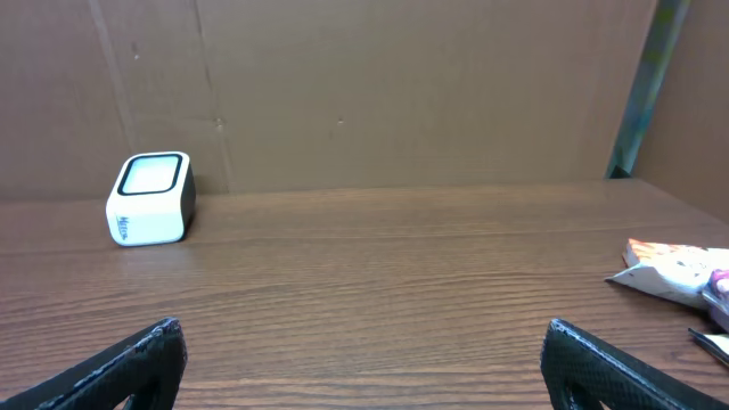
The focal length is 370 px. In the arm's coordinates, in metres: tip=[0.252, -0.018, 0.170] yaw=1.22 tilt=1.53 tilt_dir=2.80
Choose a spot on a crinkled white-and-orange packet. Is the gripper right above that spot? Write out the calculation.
Crinkled white-and-orange packet: at (678, 271)
Where the gripper would land: below the image
Gap right in the image ≈ 0.306 m
Gap up in the image ≈ 0.225 m
Image right, in the arm's axes = (cos(yaw), sin(yaw)) = (cos(1.22), sin(1.22)) = (0.344, 0.939)
Image up, in the arm's axes = (-sin(yaw), cos(yaw)) = (-0.939, 0.344)
Move = gap right × image right + gap up × image up = 0.306 × (0.344, 0.939) + 0.225 × (-0.939, 0.344) = (-0.106, 0.365) m
Target = tip + move = (0.252, -0.018) + (-0.106, 0.365) = (0.146, 0.347) m
Length of the move = √((-0.106)² + 0.365²) = 0.380 m
Lined up (within 0.02 m)? 0.380 ≥ 0.02, so no
